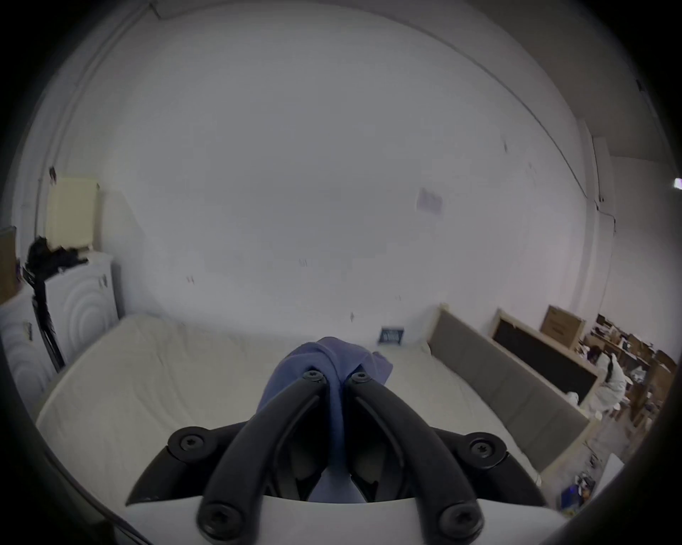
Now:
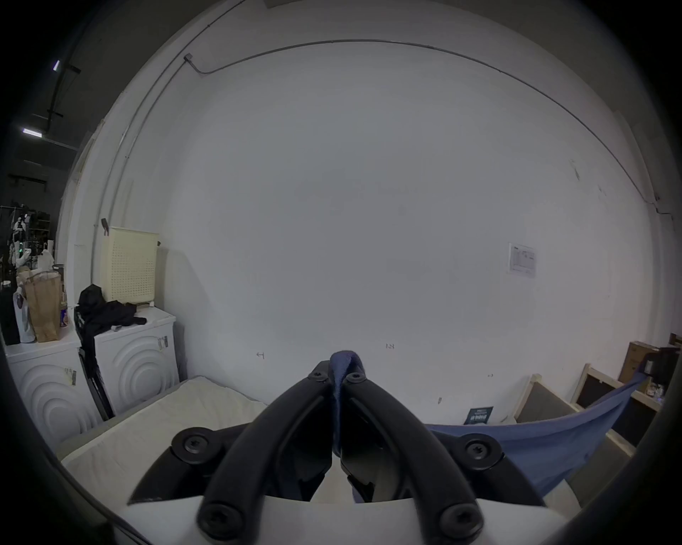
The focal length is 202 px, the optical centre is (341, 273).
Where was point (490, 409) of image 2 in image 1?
[402, 331]
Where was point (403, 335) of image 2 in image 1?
[314, 254]
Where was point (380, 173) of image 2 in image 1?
[306, 117]
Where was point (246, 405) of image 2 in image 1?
[179, 328]
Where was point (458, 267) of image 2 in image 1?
[364, 200]
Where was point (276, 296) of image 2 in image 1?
[205, 221]
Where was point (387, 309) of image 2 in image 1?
[300, 231]
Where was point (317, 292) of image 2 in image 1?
[240, 216]
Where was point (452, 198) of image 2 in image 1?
[367, 143]
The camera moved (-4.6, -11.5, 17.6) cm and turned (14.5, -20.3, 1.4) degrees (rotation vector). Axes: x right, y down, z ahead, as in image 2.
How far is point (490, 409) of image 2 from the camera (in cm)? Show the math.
In image 1: (402, 331)
Lens distortion: too large to triangulate
Depth ≈ 78.6 cm
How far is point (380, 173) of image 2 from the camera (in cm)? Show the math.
In image 1: (306, 117)
Lens distortion: too large to triangulate
Depth ≈ 86.9 cm
